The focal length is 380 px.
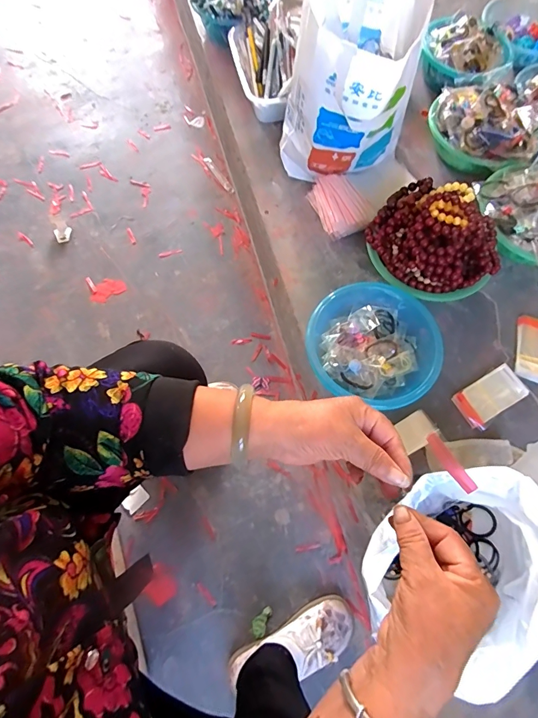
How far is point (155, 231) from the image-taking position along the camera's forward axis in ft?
3.43

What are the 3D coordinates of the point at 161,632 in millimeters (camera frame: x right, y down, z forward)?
(-200, 511, 717)

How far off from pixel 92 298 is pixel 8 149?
1.976 ft

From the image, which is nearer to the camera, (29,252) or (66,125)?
(29,252)

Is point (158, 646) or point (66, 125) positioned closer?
point (158, 646)

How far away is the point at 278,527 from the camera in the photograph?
0.78m

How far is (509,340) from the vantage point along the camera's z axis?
0.73 m

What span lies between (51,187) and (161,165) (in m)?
0.32

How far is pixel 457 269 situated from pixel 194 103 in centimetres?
101.3

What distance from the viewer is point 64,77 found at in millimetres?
1251

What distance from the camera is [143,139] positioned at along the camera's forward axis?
1163mm

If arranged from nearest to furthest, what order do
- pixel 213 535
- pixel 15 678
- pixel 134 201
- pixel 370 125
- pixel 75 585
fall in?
1. pixel 15 678
2. pixel 75 585
3. pixel 370 125
4. pixel 213 535
5. pixel 134 201

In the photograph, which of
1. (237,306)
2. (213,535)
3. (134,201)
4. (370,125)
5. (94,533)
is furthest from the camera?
(134,201)

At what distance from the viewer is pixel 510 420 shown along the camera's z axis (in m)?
0.68

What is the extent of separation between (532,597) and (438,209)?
588mm

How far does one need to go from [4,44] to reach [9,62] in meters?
0.08

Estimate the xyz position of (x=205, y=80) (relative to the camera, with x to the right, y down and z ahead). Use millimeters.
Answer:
(-182, -790, 1085)

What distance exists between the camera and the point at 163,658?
2.297 feet

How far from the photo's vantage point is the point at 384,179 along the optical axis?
2.749 feet

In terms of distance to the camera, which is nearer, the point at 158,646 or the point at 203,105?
the point at 158,646

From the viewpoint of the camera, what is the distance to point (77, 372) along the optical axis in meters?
0.33

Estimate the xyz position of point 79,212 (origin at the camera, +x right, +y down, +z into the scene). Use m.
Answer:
(-0.527, -0.407, 1.063)

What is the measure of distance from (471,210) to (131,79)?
3.850ft
